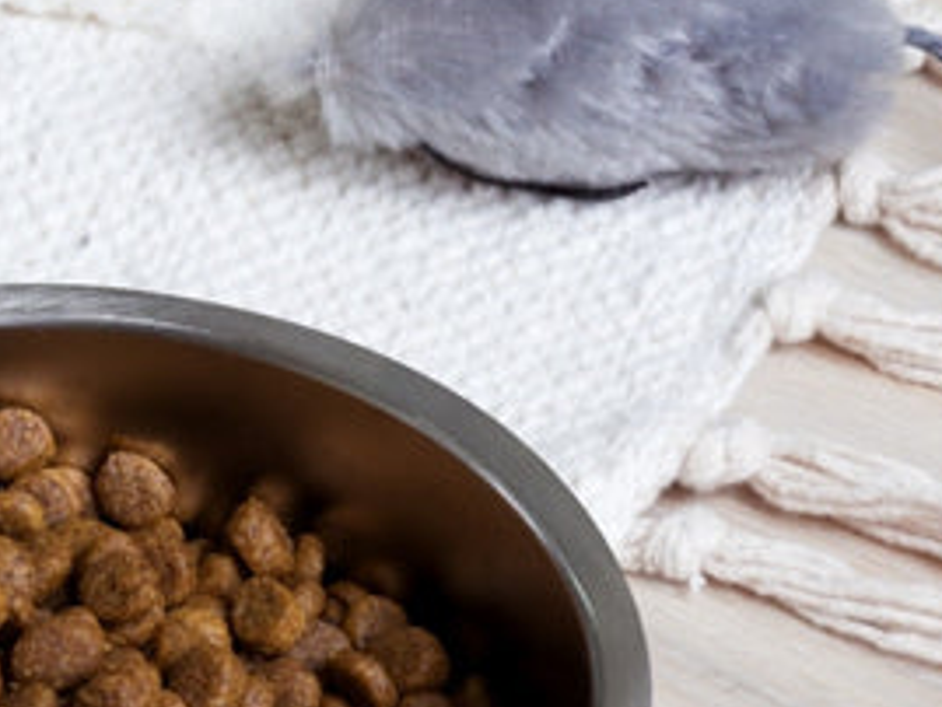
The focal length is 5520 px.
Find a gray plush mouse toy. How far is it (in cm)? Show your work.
Pixel: (614, 40)
Edges: (320, 47), (901, 40)
Apparent span = sqrt((901 - 320)**2 + (47 - 40)**2) = 581 px
Actual span ~ 8.8 cm
Depth = focal length * actual span / apparent span = 5520 * 8.8 / 581 = 83.6 cm
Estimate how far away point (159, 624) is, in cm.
71.1
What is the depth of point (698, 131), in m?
0.84
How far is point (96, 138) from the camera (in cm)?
87.4
